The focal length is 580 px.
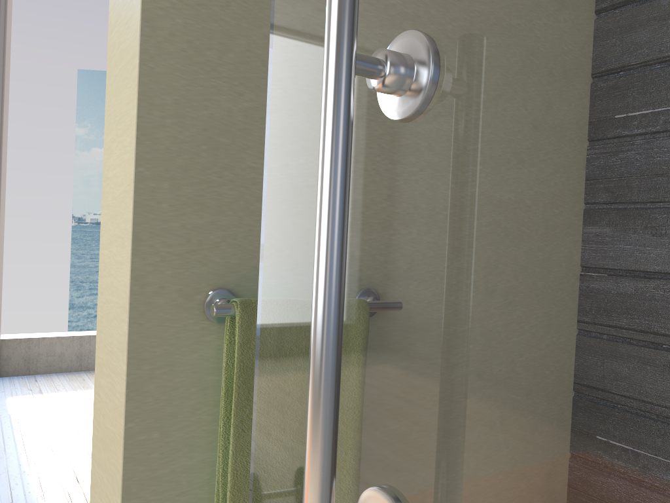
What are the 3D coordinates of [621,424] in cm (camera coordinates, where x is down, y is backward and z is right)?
(6, -20, 10)

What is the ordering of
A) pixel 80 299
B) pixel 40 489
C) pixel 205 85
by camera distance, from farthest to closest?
1. pixel 80 299
2. pixel 40 489
3. pixel 205 85

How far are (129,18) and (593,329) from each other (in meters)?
0.72

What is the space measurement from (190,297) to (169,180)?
5.9 inches

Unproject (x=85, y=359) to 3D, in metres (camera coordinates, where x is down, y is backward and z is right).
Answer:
(0.78, -4.21, -1.81)

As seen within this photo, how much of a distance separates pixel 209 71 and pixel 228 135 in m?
0.08

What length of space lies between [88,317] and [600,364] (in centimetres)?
3562

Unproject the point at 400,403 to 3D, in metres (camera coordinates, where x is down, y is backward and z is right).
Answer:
(0.08, -0.30, 0.03)

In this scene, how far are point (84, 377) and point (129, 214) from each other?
3.76 meters

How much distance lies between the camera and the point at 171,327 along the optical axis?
732 millimetres

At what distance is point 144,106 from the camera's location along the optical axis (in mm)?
703

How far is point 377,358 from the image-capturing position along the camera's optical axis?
32 cm

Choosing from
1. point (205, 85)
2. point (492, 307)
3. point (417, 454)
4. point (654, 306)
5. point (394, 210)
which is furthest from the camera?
point (205, 85)

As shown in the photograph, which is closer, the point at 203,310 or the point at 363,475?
the point at 363,475

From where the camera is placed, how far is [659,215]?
19cm

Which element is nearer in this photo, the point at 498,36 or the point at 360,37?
the point at 498,36

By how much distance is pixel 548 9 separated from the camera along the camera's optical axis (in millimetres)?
231

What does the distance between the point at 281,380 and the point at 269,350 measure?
0.03 meters

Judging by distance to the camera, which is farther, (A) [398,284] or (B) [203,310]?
(B) [203,310]

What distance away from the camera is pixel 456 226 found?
0.89 ft

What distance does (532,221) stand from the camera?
9.2 inches

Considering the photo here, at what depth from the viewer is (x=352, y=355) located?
1.12 feet

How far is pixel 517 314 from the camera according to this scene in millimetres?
239
